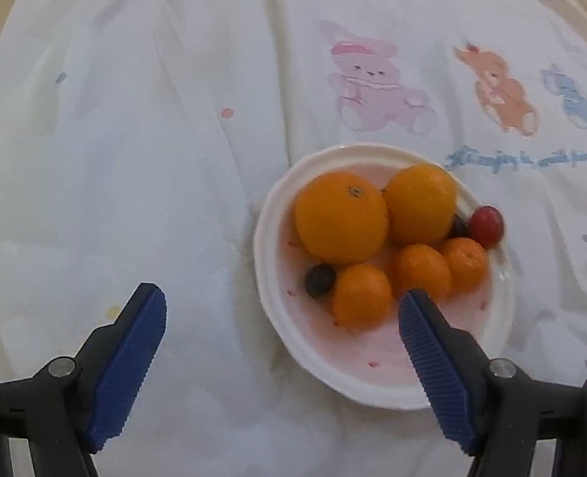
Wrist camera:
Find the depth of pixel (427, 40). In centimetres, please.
38.4 cm.
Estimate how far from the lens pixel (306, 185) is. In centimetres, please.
24.1 cm.
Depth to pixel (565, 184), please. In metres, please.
0.330 m.
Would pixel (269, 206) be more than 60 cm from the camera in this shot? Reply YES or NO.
NO.
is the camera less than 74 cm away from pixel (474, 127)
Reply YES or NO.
YES.
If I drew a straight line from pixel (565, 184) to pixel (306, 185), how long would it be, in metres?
0.302 m.
